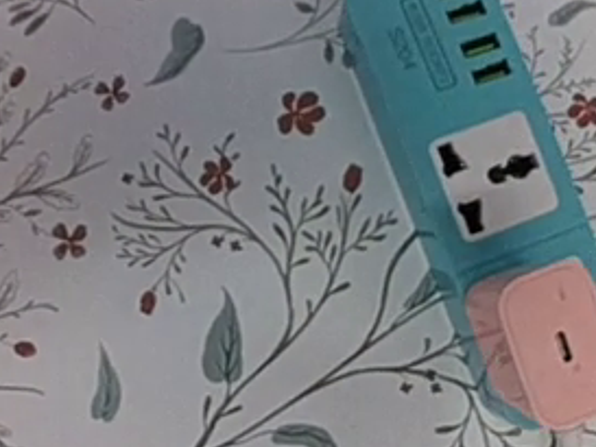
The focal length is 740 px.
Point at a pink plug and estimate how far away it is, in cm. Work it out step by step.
Position in the image: (542, 328)
Edges: (523, 273), (574, 426)
Apparent size = sqrt((574 - 523)**2 + (426 - 273)**2) = 161 px
Actual size ~ 4.3 cm
Depth = focal length * actual size / apparent size = 740 * 4.3 / 161 = 19.8 cm
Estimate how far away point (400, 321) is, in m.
0.26
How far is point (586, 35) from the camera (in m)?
0.27
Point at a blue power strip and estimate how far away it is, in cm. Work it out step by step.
Position in the image: (470, 142)
Edges: (411, 213), (562, 154)
Apparent size = sqrt((562 - 411)**2 + (213 - 154)**2) = 162 px
Actual size ~ 5.2 cm
Depth = focal length * actual size / apparent size = 740 * 5.2 / 162 = 23.8 cm
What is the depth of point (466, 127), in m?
0.23
